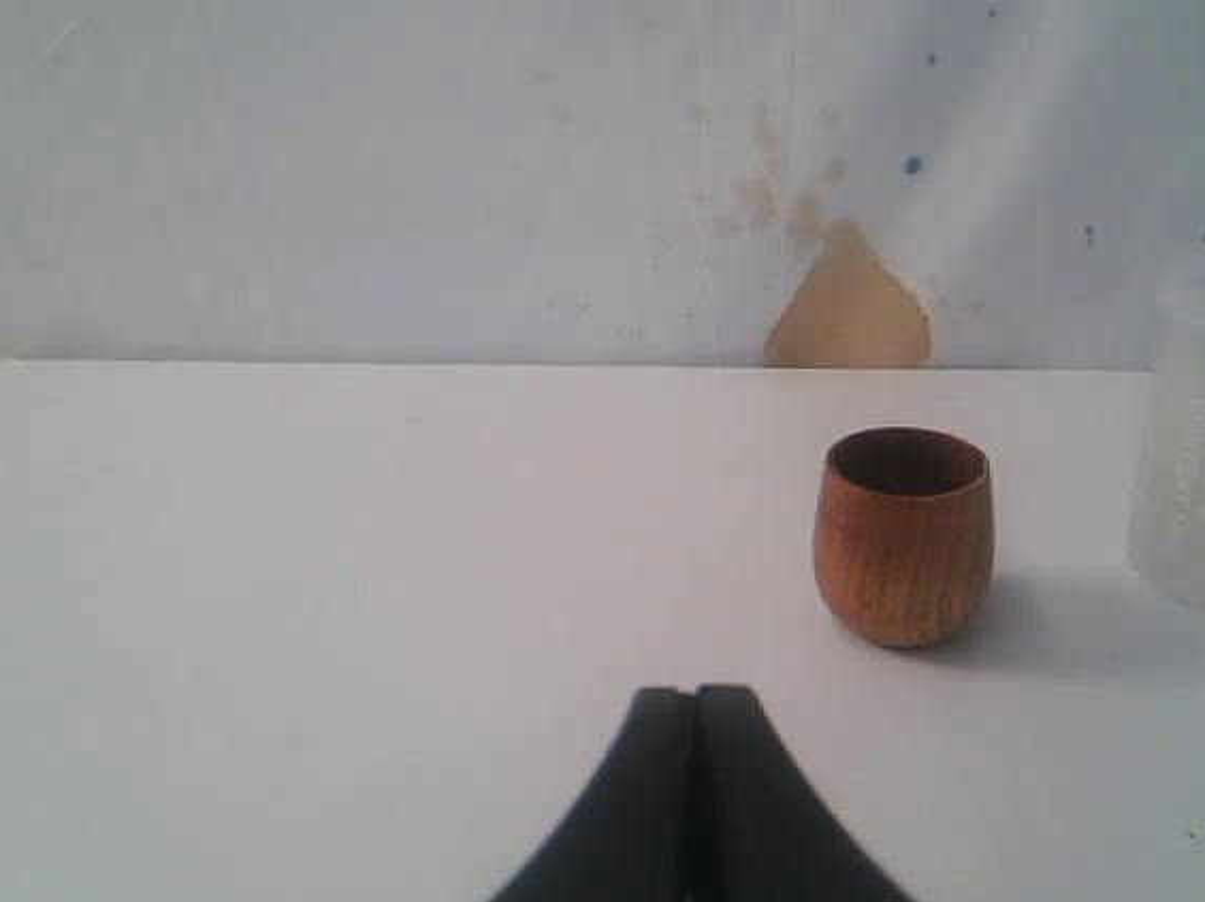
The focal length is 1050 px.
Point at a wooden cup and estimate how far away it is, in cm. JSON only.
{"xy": [903, 517], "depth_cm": 41.0}
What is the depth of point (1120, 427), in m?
0.639
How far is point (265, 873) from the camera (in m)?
0.355
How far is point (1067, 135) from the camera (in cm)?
64.5
